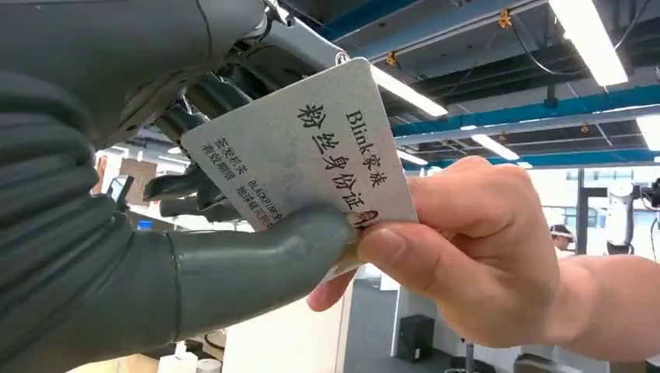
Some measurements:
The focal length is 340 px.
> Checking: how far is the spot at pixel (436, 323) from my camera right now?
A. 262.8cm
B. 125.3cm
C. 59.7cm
A
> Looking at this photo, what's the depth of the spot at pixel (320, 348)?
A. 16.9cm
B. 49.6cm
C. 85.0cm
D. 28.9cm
B
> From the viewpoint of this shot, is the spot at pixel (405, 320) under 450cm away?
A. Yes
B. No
A
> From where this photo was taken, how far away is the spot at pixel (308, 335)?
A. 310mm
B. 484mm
B
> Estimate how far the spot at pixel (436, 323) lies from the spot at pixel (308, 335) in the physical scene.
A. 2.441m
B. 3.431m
A
